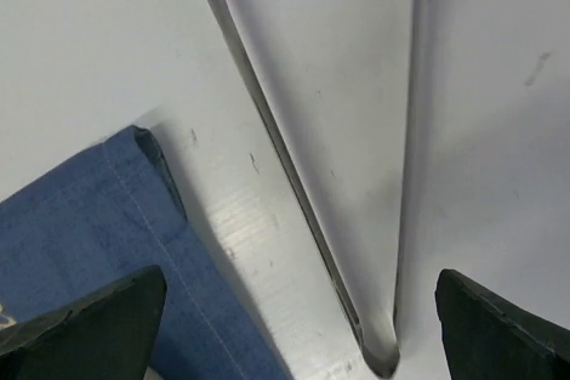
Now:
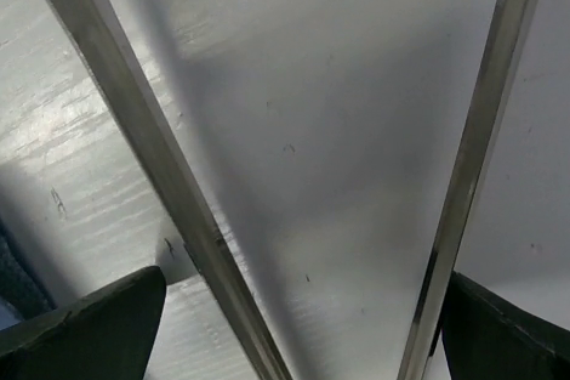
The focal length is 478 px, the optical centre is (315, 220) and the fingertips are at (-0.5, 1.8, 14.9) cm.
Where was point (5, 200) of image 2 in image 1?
[164, 133]
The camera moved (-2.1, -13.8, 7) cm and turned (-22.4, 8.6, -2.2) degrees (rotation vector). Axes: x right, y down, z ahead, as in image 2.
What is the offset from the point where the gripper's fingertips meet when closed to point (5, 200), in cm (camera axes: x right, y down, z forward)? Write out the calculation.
In image 1: (164, 133)
Lens distortion: small
Corrected for the turn = (164, 133) rotated by (22.4, -8.6, 2.2) degrees = (52, -112)
Shift in y = -112 - 200 = -312 px
Pixels from centre = -112 - 220 = -332 px
Depth = (focal length * move down - pixels from centre * move ahead) / shift = (478 * (-13.8) - (-332) * 7) / (-312) = (-6596.4 - (-2324)) / (-312) = -4272.4 / (-312) = 13.7 cm
Right of the camera = (x - centre x) * depth / focal length = (5 - 315) * 13.7 / 478 = -8.9 cm
Down from the camera = (y - centre y) * depth / focal length = (200 - 220) * 13.7 / 478 = -0.6 cm
Offset = (right, down, depth) - fingertips = (-8.9, -0.6, 13.7) - (-0.5, 1.8, 14.9) = (-8.4, -2.4, -1.2) cm
Between the fingers? no
